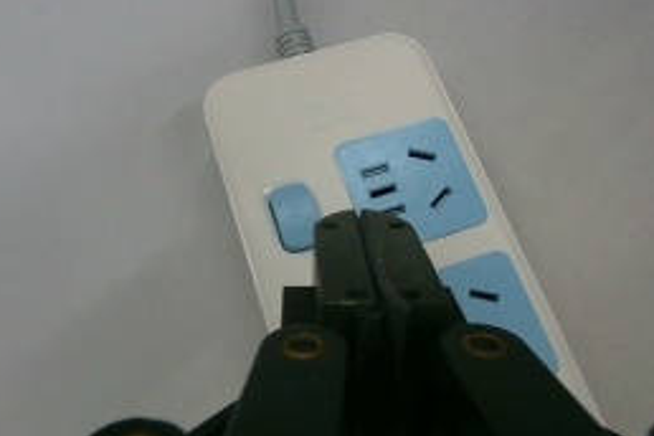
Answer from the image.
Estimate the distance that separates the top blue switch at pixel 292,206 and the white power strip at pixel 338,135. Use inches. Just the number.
1.0
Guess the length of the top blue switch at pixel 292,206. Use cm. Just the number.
1.9
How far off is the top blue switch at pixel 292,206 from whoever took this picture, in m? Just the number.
0.150
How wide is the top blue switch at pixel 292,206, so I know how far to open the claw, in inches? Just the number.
0.5
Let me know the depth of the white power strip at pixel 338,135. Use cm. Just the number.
15.9
